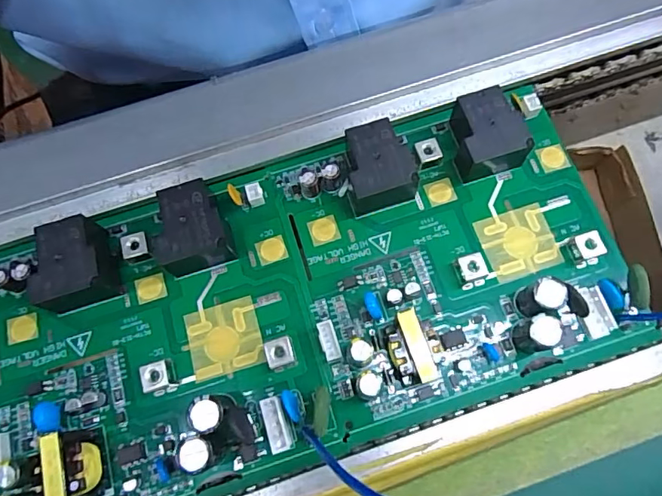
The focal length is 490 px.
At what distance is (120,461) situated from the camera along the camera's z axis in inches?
7.42

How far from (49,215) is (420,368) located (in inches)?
6.59

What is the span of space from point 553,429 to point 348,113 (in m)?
0.149

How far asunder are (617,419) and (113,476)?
183 mm

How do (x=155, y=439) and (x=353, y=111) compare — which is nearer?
(x=155, y=439)

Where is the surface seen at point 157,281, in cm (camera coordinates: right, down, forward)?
(-7.3, 1.4, 20.9)

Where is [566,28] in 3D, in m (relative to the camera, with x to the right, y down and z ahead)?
(0.110, -0.103, 0.224)

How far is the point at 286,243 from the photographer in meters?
0.211

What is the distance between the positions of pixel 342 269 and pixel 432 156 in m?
0.062

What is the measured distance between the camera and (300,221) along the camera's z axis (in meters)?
0.214

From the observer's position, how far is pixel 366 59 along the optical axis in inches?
8.70

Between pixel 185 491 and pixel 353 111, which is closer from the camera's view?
pixel 185 491

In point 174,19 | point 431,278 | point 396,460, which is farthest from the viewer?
point 174,19

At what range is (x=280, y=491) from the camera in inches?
7.03

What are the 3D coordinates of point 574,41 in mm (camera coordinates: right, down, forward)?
(114, -97, 224)

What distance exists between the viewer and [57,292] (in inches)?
7.47

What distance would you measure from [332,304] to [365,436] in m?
0.052

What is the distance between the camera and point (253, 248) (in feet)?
0.693

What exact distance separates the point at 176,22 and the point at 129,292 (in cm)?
12.4

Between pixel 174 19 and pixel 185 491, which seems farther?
pixel 174 19

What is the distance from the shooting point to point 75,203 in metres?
0.213

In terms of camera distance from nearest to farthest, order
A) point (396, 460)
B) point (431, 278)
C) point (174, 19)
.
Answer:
point (396, 460) < point (431, 278) < point (174, 19)

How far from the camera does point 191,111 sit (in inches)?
8.58
